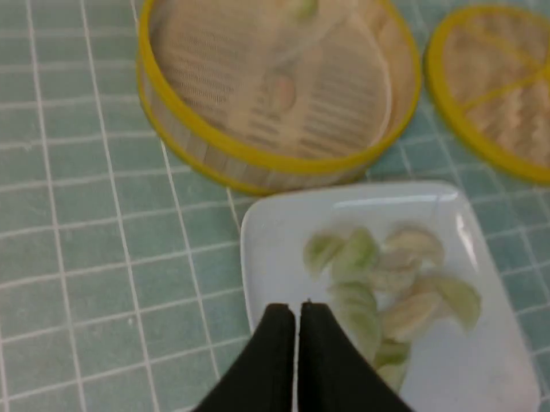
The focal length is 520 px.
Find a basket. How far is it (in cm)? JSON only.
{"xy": [281, 127], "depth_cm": 47.0}
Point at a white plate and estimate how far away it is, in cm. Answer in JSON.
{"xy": [471, 372], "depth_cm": 44.7}
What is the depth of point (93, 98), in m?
0.463
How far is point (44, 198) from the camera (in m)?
0.412
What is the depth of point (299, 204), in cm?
45.3
